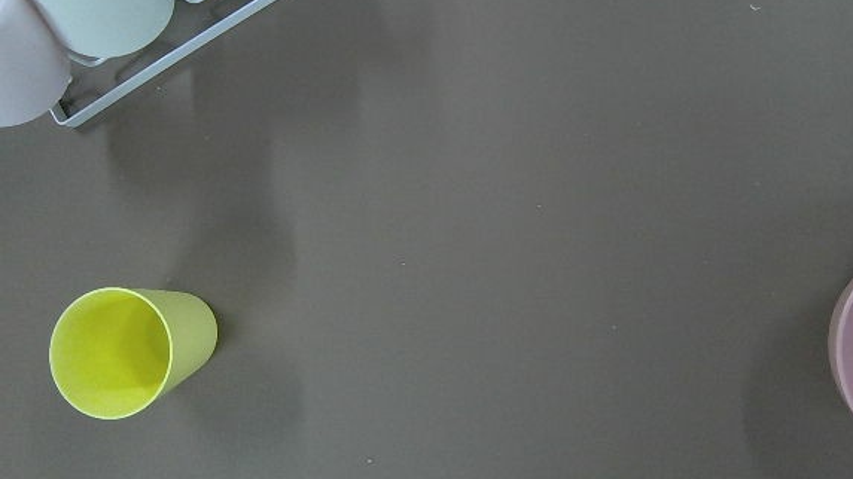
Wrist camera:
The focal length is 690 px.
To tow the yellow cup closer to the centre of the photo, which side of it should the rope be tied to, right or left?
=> Right
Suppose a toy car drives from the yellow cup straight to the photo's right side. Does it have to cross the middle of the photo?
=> Yes
